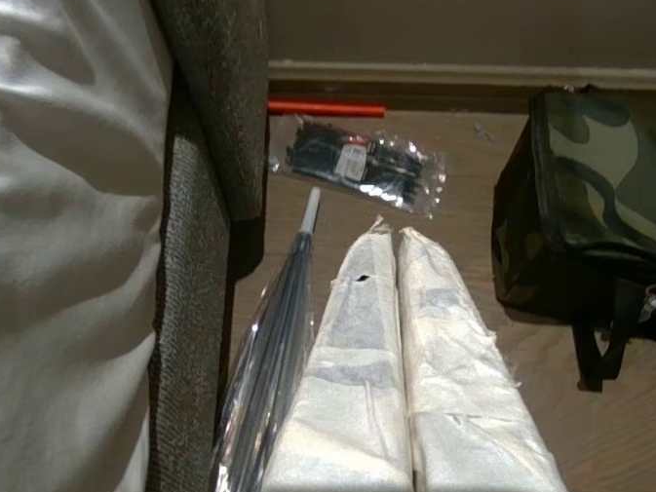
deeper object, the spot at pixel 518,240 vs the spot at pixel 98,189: spot at pixel 518,240
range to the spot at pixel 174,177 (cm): 47.5
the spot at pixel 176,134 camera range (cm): 49.0
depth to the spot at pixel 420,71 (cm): 84.0
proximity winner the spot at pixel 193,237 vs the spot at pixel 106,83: spot at pixel 106,83
